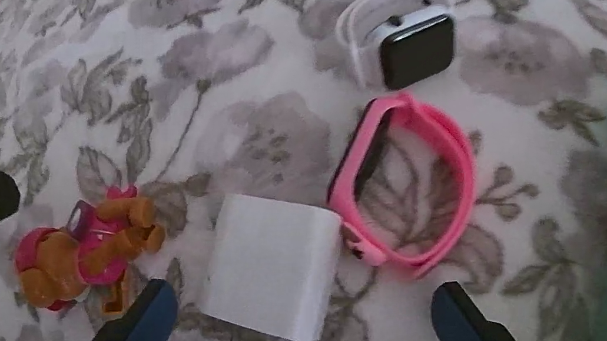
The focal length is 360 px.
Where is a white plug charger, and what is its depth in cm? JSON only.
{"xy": [272, 266], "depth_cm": 10.6}
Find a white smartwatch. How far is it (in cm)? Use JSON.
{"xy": [397, 32], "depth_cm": 12.2}
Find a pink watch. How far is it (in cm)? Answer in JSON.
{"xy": [400, 109], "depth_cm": 12.7}
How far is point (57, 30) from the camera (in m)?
0.25
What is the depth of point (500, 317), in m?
0.11
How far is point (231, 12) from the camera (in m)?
0.19
